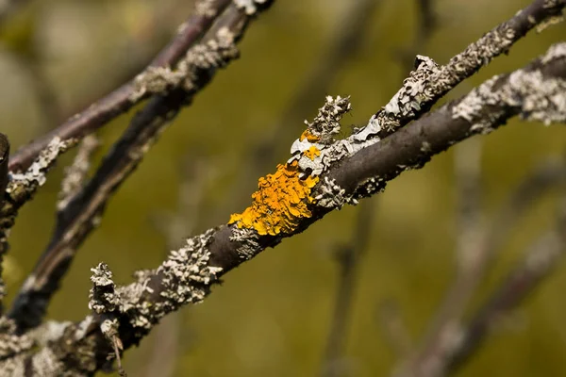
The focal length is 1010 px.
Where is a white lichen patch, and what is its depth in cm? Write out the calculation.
Pixel: (165, 279)
Edges: (95, 311), (220, 268)
Span in pixels = √((220 − 95)² + (311 − 268)²) = 132 px
True span ≈ 4.8 cm
Distance = focal length × true span / span in pixels = 1010 × 4.8 / 132 = 36.7 cm
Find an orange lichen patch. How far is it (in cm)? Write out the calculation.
Pixel: (278, 202)
Edges: (239, 227), (310, 176)
Span in pixels = √((310 − 239)² + (227 − 176)²) = 87 px
True span ≈ 3.0 cm
Distance = focal length × true span / span in pixels = 1010 × 3.0 / 87 = 34.8 cm
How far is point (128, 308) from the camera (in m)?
0.369
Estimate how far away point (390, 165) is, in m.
0.323
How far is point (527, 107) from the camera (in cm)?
30.1
